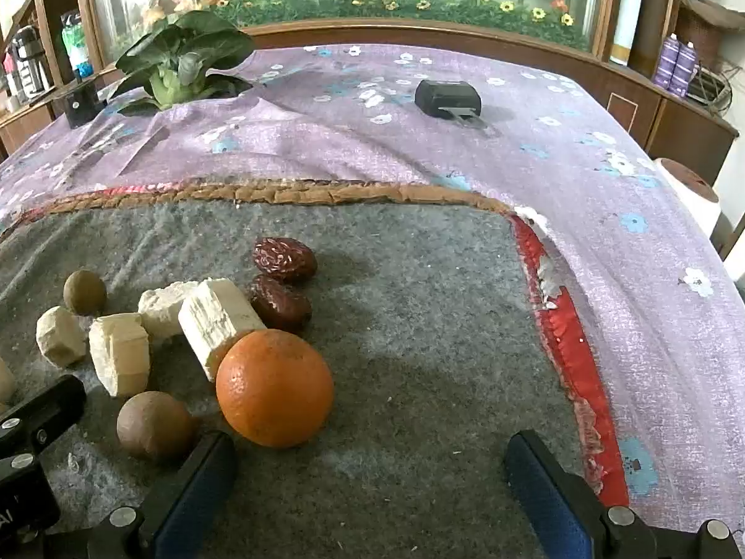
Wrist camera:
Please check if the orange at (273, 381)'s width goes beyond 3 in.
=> Nope
